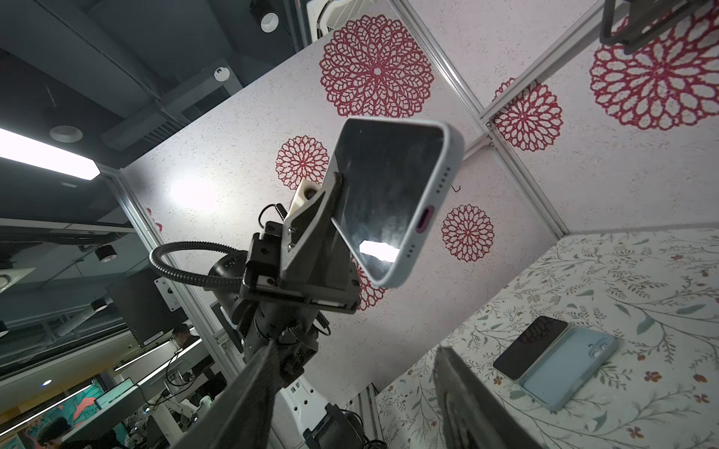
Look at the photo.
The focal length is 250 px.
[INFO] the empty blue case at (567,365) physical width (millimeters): 77
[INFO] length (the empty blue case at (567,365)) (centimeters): 15
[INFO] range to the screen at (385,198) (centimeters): 12
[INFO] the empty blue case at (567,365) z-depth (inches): 16
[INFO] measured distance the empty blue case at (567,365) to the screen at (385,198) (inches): 19
